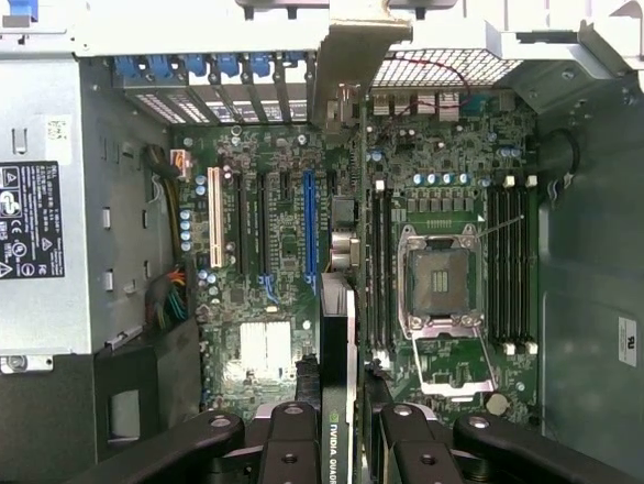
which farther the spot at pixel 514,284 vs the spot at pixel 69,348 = the spot at pixel 514,284
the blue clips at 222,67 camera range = 26.2 centimetres
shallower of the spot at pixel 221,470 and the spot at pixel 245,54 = the spot at pixel 221,470
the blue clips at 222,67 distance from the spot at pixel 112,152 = 8.9 centimetres
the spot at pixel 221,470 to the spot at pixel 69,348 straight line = 18.9 centimetres
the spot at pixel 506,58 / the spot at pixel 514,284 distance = 21.2 centimetres
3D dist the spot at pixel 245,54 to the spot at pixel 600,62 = 21.2 centimetres
